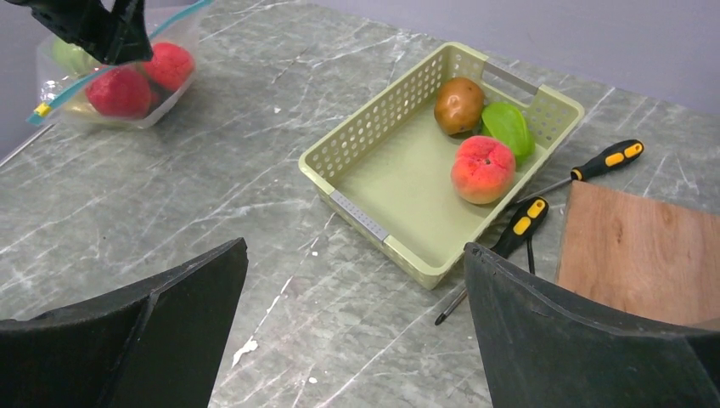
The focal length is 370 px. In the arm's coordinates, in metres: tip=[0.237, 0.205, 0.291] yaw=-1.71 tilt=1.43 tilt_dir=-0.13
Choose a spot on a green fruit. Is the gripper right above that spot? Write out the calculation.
Green fruit: pixel (503, 121)
Spot straight below the gripper: (385, 362)
Gap right in the picture ≈ 0.164 m
Gap up in the picture ≈ 0.280 m
Picture right, in the arm's axes = (cos(yaw), sin(yaw)) = (cos(-1.71), sin(-1.71)) = (-0.139, -0.990)
Picture up, in the arm's axes = (-sin(yaw), cos(yaw)) = (0.990, -0.139)
Move = gap right * picture right + gap up * picture up = 0.164 * (-0.139, -0.990) + 0.280 * (0.990, -0.139) = (0.254, -0.201) m
Target = tip + move = (0.237, 0.205) + (0.254, -0.201) = (0.491, 0.004) m
Distance to move = sqrt(0.254^2 + (-0.201)^2) = 0.324 m
Lined up (within 0.02 m)? 0.324 >= 0.02, so no
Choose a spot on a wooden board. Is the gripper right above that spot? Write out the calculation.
Wooden board: pixel (641, 242)
Spot straight below the gripper: (385, 362)
Gap right in the picture ≈ 0.299 m
Gap up in the picture ≈ 0.122 m
Picture right, in the arm's axes = (cos(yaw), sin(yaw)) = (cos(-1.71), sin(-1.71)) = (-0.139, -0.990)
Picture up, in the arm's axes = (-sin(yaw), cos(yaw)) = (0.990, -0.139)
Move = gap right * picture right + gap up * picture up = 0.299 * (-0.139, -0.990) + 0.122 * (0.990, -0.139) = (0.079, -0.313) m
Target = tip + move = (0.237, 0.205) + (0.079, -0.313) = (0.316, -0.108) m
Distance to move = sqrt(0.079^2 + (-0.313)^2) = 0.323 m
Lined up (within 0.02 m)? 0.323 >= 0.02, so no
